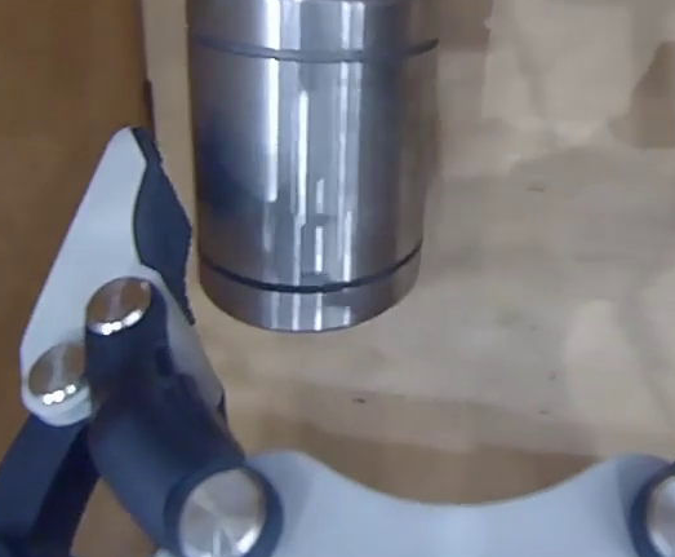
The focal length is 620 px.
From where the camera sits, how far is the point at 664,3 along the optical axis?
0.405ft

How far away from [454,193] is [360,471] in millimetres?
106

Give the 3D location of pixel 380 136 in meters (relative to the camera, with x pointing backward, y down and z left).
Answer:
(-0.111, -0.025, -0.006)

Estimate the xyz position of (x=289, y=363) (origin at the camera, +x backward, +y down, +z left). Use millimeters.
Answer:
(-210, 25, 15)

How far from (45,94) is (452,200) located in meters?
0.10

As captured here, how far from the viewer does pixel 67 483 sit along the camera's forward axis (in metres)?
0.10

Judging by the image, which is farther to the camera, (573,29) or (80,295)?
(573,29)

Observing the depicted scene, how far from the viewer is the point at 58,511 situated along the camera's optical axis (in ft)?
0.31

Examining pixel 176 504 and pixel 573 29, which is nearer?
pixel 176 504

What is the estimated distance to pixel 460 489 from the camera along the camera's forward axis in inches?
8.71

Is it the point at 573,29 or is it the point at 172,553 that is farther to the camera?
the point at 573,29

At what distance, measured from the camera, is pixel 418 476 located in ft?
0.73

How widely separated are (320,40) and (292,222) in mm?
34

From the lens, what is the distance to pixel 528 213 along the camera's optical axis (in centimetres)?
16.2

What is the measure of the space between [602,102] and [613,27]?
0.063ft

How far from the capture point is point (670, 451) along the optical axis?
192 millimetres

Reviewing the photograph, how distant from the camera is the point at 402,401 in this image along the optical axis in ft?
0.68

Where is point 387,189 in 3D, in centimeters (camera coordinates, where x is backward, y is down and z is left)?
(-11.8, -1.6, -0.8)

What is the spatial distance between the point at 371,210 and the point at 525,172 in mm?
58

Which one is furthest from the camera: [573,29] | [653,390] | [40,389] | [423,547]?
[653,390]

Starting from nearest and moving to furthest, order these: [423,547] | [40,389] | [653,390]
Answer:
[423,547] < [40,389] < [653,390]

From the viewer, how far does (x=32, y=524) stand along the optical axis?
0.299 feet

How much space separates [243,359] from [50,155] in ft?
0.30
